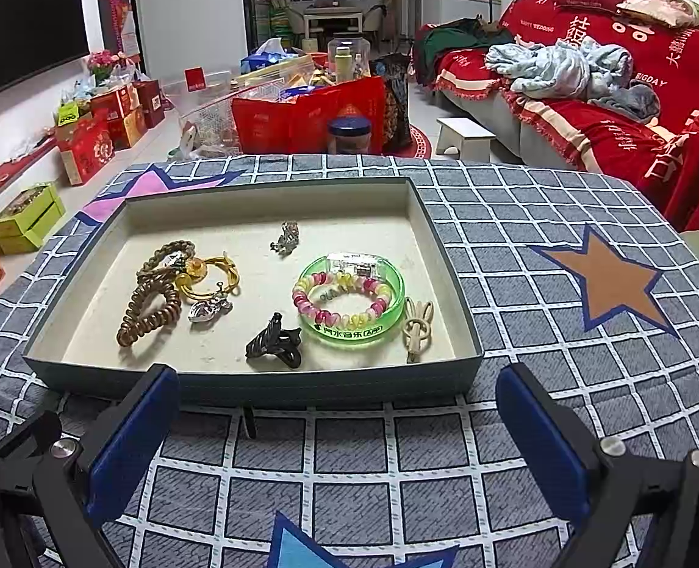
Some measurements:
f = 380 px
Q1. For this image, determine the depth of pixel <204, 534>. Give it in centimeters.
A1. Approx. 14.6 centimeters.

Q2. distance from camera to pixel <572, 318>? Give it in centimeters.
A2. Approx. 25.0 centimeters.

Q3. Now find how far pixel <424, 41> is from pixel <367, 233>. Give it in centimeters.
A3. Approx. 264.3 centimeters.

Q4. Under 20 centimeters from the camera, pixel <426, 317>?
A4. No.

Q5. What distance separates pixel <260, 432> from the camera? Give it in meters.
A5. Approx. 0.193 meters.

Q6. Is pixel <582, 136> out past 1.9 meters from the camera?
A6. No.

